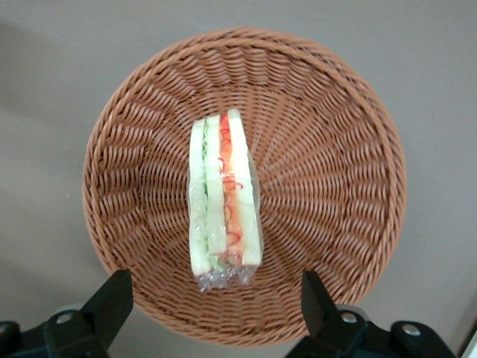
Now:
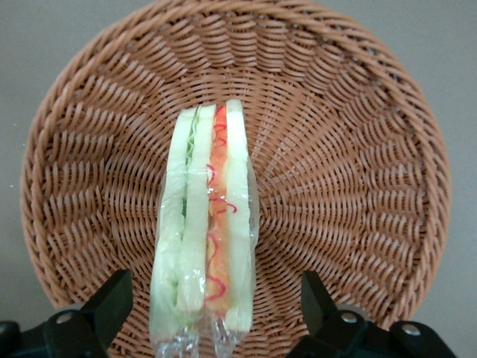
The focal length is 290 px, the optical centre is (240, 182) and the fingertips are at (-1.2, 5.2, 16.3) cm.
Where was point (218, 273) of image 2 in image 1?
[234, 229]
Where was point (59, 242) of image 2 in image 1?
[112, 231]
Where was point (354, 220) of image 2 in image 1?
[338, 193]
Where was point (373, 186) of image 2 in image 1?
[350, 164]
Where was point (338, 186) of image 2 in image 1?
[322, 167]
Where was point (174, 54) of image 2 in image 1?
[185, 80]
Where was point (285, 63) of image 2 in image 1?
[269, 77]
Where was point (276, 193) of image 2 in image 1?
[274, 177]
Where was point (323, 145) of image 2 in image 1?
[306, 136]
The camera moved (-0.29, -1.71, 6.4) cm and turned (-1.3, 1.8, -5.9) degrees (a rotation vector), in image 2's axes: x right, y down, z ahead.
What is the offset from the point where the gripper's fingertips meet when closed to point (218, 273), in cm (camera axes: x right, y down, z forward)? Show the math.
In image 1: (234, 229)
Lens distortion: small
Without the rotation = (234, 229) rotated by (1.3, -1.8, 5.9) degrees = (220, 221)
Parallax in y = 221 - 273 = -52 px
Pixels from centre = 221 - 182 = 39 px
Depth = (focal length × move down - pixels from centre × move ahead) / parallax = (290 × (-1.71) - 39 × 6.4) / (-52) = (-495.9 - 249.6) / (-52) = -745.5 / (-52) = 14.3 cm
Right of the camera = (x - centre x) × depth / focal length = (218 - 240) × 14.3 / 290 = -1.1 cm
Down from the camera = (y - centre y) × depth / focal length = (273 - 182) × 14.3 / 290 = 4.5 cm
From the fingertips = (right, down, depth) - fingertips = (-1.1, 4.5, 14.3) - (-1.2, 5.2, 16.3) = (0.1, -0.7, -2.0) cm
Between the fingers? maybe
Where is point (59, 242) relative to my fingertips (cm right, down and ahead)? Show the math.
In image 1: (112, 231)
Lens distortion: small
Without the rotation = (112, 231) rotated by (1.3, -1.8, 5.9) degrees = (97, 211)
Parallax in x = 97 - 59 = 38 px
Pixels from centre = 97 - 240 = -143 px
Depth = (focal length × move right - pixels from centre × move ahead) / parallax = (290 × (-0.29) - (-143) × 6.4) / 38 = (-84.1 - (-915.2)) / 38 = 831.1 / 38 = 21.9 cm
Right of the camera = (x - centre x) × depth / focal length = (59 - 240) × 21.9 / 290 = -13.7 cm
Down from the camera = (y - centre y) × depth / focal length = (242 - 182) × 21.9 / 290 = 4.5 cm
From the fingertips = (right, down, depth) - fingertips = (-13.7, 4.5, 21.9) - (-1.2, 5.2, 16.3) = (-12.5, -0.7, 5.6) cm
Between the fingers? no
